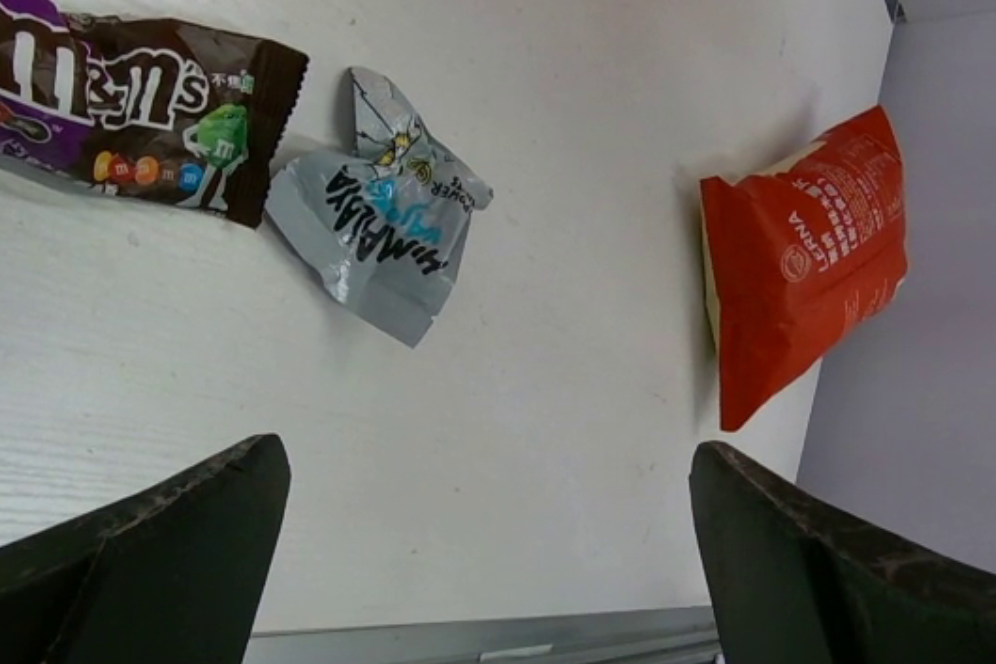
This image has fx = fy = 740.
Is the dark purple packet seen at (168, 111) to your left, gripper-wise? (yes/no)

Yes.

How far left or right should I steer the arm to line up with the silver-blue packet seen at (377, 215), in mm?

48 mm to the left.

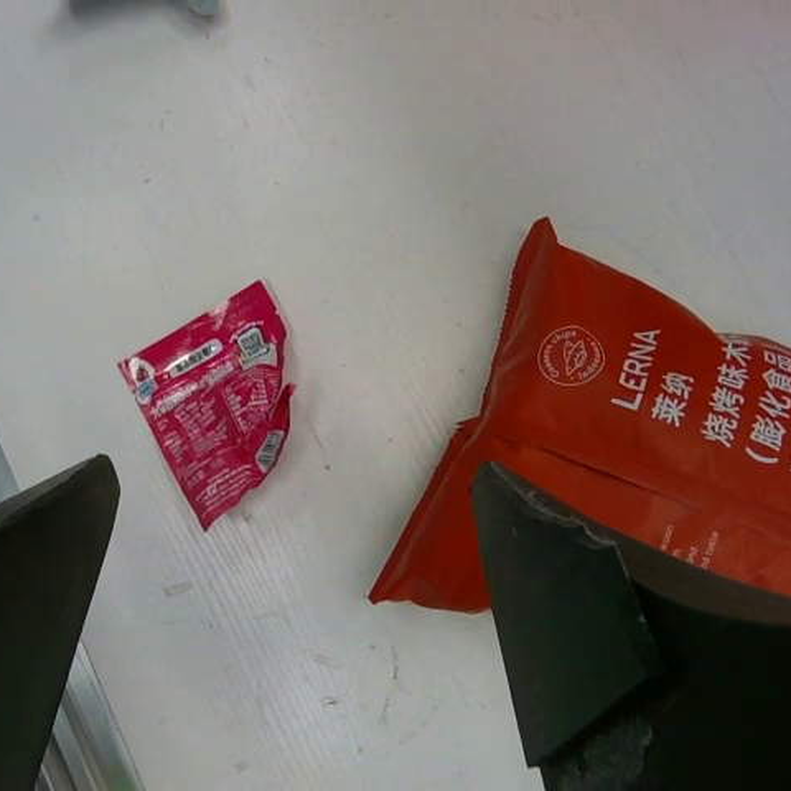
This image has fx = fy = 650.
Is the red chip bag seen at (691, 437) to your left, gripper-wise? (yes/no)

No.

How far left or right should I steer the arm to line up with the pink packet, in mm?

52 mm to the left.

